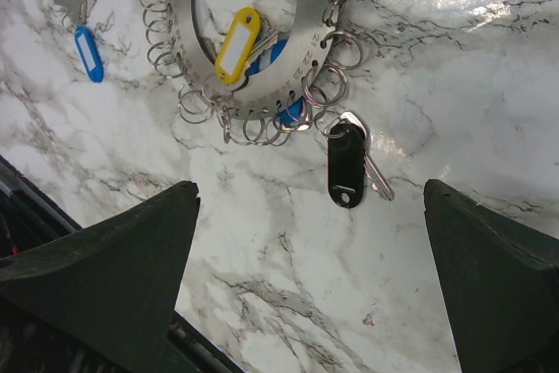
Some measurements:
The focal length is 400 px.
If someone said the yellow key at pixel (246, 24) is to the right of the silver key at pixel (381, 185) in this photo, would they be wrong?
yes
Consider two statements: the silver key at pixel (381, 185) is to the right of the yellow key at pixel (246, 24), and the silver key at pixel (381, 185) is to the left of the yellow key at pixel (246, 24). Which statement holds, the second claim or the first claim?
the first claim
